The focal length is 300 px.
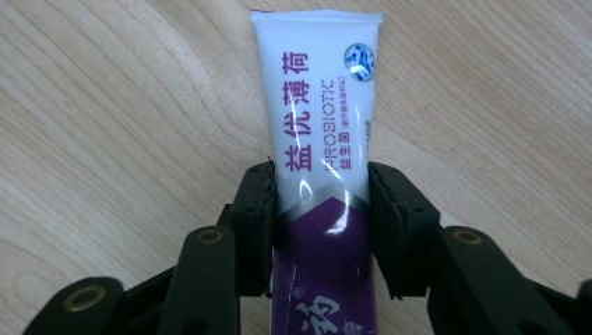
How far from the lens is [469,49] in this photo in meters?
0.11

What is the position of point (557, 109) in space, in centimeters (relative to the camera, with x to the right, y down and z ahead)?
(9.9, -2.2, 11.3)

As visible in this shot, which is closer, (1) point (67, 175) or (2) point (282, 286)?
(2) point (282, 286)

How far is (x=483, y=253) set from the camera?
0.198ft

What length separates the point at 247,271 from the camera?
7.2 cm

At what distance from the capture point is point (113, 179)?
0.11 m

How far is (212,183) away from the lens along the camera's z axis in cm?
11.2

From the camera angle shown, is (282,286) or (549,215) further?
(549,215)

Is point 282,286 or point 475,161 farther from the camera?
point 475,161

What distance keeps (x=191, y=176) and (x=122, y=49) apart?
5.5 cm

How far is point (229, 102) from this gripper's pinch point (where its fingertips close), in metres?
0.04

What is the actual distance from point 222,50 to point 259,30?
0.02 metres

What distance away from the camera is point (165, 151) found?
4.42 inches

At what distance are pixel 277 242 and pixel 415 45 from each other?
0.293 feet

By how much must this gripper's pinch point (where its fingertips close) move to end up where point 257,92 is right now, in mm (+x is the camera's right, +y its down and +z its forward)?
(-23, -34, 1)

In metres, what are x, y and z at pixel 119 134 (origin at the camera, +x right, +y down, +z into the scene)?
(-0.066, -0.012, 0.113)

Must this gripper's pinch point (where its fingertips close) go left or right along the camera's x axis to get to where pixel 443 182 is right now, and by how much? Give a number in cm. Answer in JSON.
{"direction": "right", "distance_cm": 4.6}

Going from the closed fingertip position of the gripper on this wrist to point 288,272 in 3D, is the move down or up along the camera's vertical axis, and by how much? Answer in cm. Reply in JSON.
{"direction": "down", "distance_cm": 2.2}

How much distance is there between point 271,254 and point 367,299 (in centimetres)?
2.8

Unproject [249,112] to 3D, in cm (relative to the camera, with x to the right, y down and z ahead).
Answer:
(-1.7, -2.0, 11.3)

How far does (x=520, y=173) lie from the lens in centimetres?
11.2

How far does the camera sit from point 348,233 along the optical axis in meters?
0.08

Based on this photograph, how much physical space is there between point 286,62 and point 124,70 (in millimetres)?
64

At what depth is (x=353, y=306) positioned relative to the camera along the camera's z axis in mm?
81

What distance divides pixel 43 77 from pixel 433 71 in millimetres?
147
